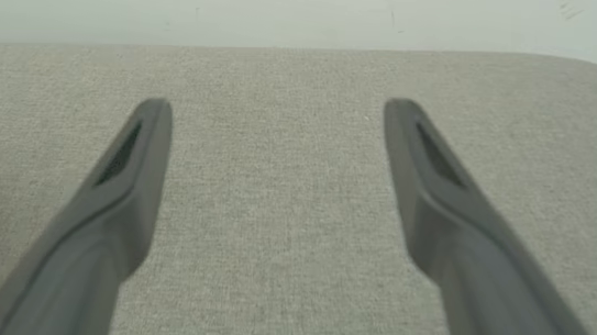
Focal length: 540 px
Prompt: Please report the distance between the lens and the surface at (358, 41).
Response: It's roughly 64.3 cm from the lens.

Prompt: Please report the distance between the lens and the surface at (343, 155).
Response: It's roughly 34.9 cm from the lens.

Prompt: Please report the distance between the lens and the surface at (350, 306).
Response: It's roughly 27.0 cm from the lens.

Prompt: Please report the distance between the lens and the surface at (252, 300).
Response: It's roughly 26.8 cm from the lens.

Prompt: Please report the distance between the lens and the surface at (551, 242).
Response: It's roughly 30.9 cm from the lens.

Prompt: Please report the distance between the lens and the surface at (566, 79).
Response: It's roughly 45.3 cm from the lens.

